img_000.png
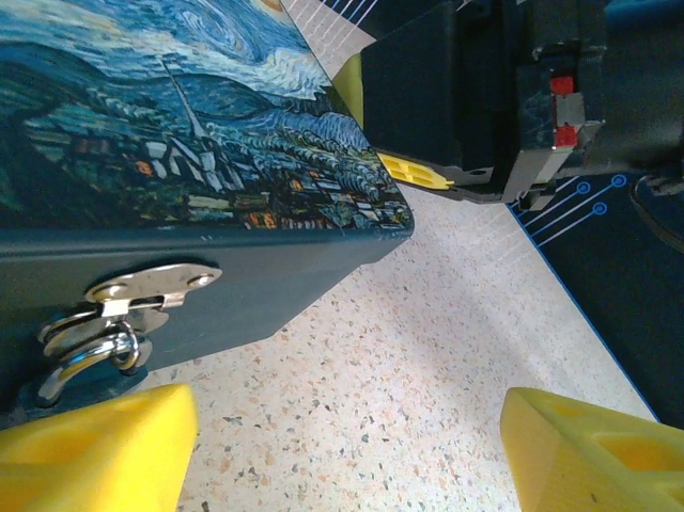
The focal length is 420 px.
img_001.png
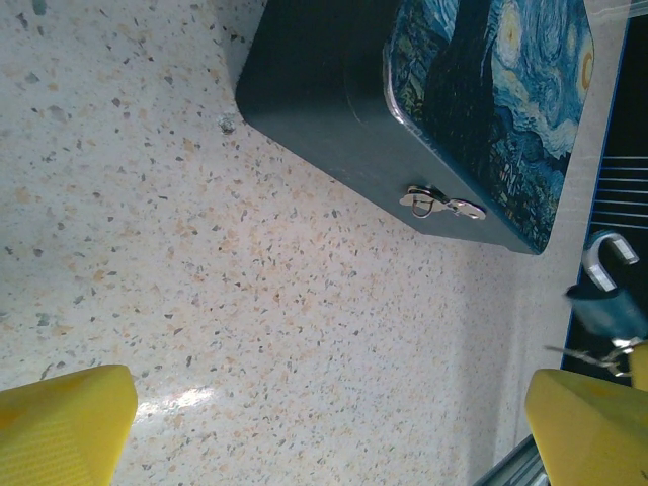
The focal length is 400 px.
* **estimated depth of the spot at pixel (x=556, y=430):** 8.2 centimetres
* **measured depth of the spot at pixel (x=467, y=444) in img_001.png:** 38.3 centimetres
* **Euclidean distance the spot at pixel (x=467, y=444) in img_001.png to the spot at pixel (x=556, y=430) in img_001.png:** 35.2 centimetres
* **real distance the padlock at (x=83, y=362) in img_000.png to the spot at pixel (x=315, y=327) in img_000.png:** 11.8 centimetres
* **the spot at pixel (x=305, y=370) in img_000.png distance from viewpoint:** 16.7 centimetres
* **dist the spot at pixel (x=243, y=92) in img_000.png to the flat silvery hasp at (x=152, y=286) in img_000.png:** 5.5 centimetres
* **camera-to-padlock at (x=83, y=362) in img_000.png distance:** 7.3 centimetres
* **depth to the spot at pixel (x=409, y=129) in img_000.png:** 14.4 centimetres
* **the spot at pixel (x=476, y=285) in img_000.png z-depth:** 34.4 centimetres
